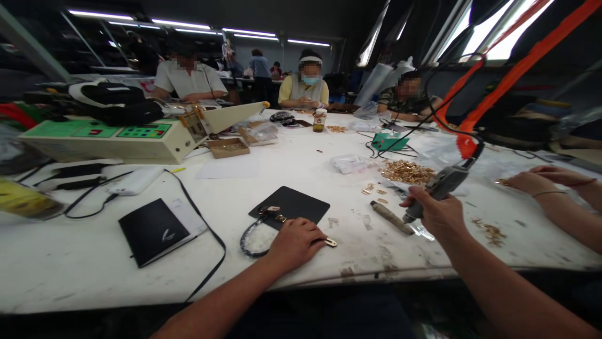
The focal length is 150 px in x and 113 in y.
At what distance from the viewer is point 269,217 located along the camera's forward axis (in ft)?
1.38

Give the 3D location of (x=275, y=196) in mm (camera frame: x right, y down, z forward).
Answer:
(-104, 114, 484)

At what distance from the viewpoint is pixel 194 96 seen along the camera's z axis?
49.87 inches

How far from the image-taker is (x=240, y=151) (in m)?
0.69

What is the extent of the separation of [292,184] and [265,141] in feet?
1.21

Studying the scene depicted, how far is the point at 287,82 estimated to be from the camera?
139.5cm

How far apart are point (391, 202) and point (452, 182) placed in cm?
25.1

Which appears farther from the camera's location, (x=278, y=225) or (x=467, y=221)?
(x=467, y=221)

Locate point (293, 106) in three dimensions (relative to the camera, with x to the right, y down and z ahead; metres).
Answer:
(-0.132, -0.857, 1.492)

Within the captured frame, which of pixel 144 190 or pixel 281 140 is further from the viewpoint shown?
pixel 281 140

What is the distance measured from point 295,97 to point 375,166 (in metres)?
1.25

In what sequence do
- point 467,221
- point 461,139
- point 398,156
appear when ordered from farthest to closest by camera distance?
1. point 398,156
2. point 467,221
3. point 461,139

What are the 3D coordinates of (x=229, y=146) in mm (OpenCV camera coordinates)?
(-387, -156, 741)

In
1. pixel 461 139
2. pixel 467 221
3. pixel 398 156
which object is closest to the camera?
pixel 461 139

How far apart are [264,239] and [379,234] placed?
0.30 metres

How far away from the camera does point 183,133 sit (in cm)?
61.0

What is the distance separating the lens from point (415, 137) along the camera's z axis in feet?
3.77

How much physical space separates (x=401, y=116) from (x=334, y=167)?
4.831ft

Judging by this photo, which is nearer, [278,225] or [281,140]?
[278,225]

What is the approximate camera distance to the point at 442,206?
0.915ft

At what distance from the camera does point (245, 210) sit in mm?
431

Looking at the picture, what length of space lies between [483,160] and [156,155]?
1509mm

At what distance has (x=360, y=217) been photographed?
44.0cm
